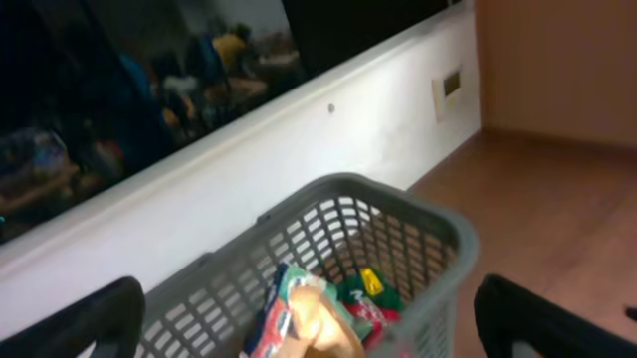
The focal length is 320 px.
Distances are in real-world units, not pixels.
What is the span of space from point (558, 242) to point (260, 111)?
648mm

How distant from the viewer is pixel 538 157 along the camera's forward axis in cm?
86.7

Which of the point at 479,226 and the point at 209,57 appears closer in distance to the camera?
the point at 209,57

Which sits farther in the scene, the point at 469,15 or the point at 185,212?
the point at 469,15

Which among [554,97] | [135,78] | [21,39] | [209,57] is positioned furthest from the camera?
[554,97]

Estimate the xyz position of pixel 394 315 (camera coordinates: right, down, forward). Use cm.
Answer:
(12.7, 23.0, 54.4)

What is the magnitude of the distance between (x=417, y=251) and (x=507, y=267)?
274 millimetres

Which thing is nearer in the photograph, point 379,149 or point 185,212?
point 185,212

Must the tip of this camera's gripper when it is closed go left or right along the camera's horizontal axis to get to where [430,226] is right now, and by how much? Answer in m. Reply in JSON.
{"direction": "right", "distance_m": 0.146}

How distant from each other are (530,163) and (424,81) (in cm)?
36.2

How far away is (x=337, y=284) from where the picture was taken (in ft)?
2.08

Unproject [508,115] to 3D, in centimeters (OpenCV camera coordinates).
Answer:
(59.5, -20.1, 101.2)

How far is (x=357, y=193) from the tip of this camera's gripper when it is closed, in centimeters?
44.2

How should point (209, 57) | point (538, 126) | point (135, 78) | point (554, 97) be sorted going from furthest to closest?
point (538, 126)
point (554, 97)
point (209, 57)
point (135, 78)

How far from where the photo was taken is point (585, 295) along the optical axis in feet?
1.76

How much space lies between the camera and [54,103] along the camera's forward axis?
0.46m

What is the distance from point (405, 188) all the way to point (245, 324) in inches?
22.74

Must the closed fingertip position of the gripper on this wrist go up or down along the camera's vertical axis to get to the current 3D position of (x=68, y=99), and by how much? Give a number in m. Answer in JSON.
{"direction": "up", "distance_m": 0.150}

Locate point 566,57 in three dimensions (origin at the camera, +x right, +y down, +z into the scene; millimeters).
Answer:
(628, -311, 811)

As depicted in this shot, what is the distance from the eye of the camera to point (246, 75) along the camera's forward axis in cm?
61.3

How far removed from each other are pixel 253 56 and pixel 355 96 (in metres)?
0.24

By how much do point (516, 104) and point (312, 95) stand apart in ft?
2.26

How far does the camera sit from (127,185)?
53.1 centimetres

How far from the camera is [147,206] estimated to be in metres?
0.54

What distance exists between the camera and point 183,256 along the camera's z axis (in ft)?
1.95

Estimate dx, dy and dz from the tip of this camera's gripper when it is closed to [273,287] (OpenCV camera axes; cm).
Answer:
(-7.5, 14.4, 43.6)

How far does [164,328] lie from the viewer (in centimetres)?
45.9
